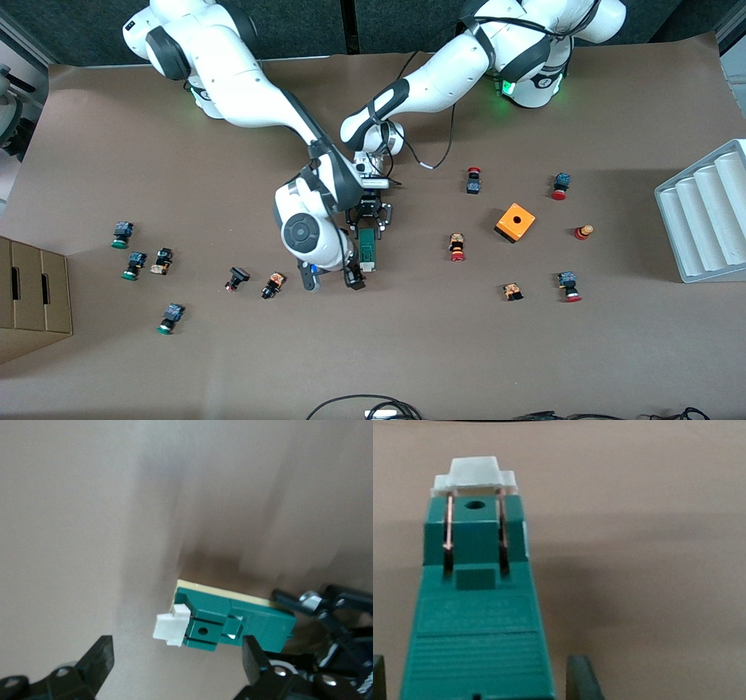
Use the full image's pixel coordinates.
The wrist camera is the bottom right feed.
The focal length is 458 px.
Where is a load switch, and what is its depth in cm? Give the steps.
Location: (477, 625)
Opposite edges: (413, 620), (540, 615)
Span in pixels = √((540 - 413)² + (620 - 615)²) = 127 px
Real span ≈ 4.3 cm
Depth = focal length × real span / span in pixels = 458 × 4.3 / 127 = 15.5 cm
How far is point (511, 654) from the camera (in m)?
0.139
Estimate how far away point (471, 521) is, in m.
0.181
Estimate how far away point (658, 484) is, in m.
0.353
